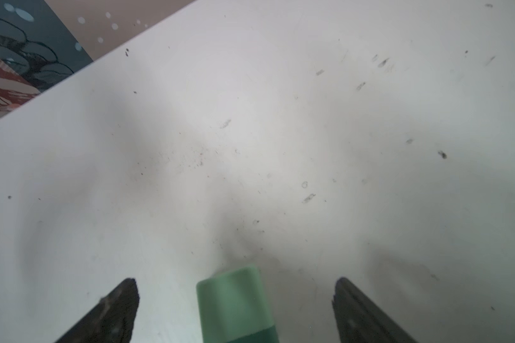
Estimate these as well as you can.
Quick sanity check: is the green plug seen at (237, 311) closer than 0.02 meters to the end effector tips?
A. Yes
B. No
B
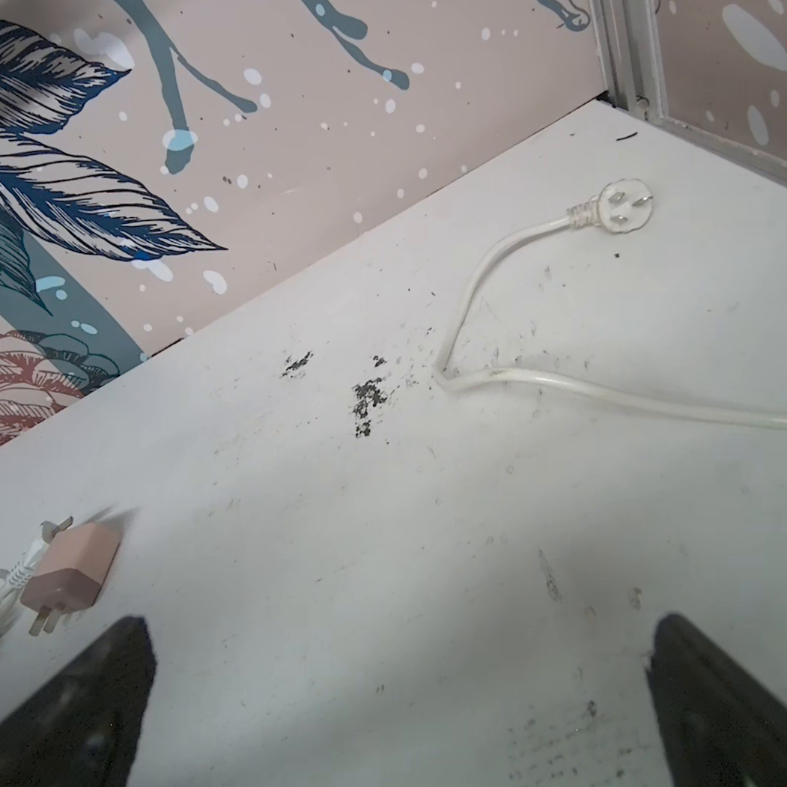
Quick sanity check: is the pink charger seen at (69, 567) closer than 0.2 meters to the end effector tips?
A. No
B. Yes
A
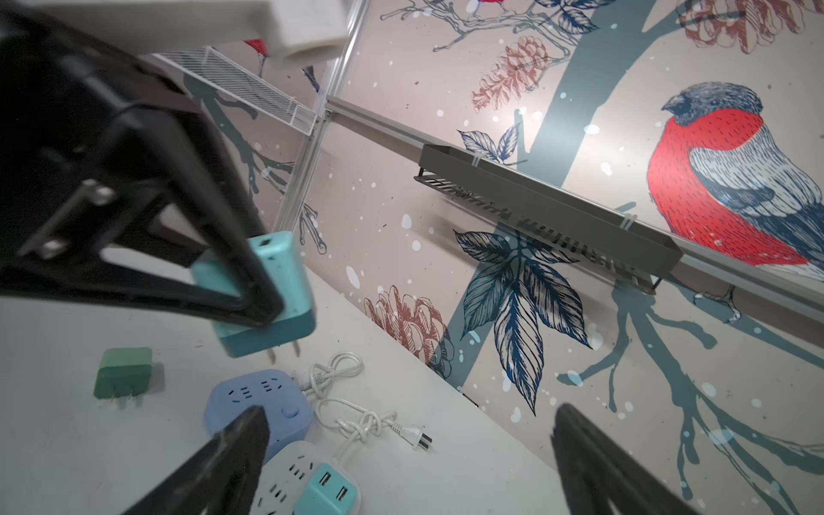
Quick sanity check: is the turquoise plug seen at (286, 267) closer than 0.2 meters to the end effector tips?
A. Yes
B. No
A
